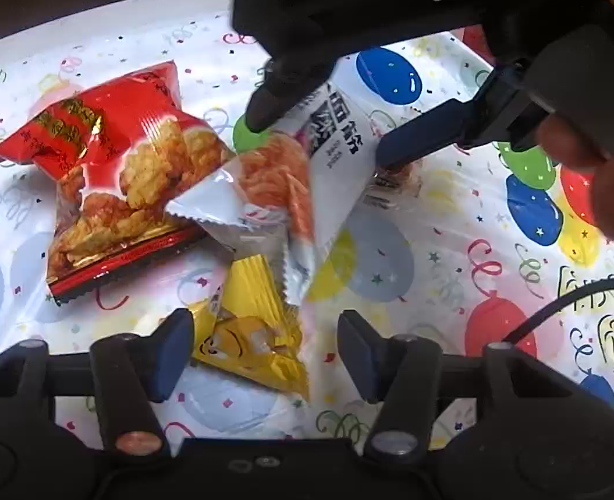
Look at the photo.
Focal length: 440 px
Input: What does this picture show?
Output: Black robotic grippers are working over several colorful snack packets on a tablecloth printed with balloons and streamers.
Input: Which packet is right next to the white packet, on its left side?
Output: The red packet with pictures of fried-looking food is next to it on the left.
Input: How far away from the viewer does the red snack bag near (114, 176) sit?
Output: 13.9 cm
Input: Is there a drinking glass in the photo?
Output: No, there is no drinking glass in view.
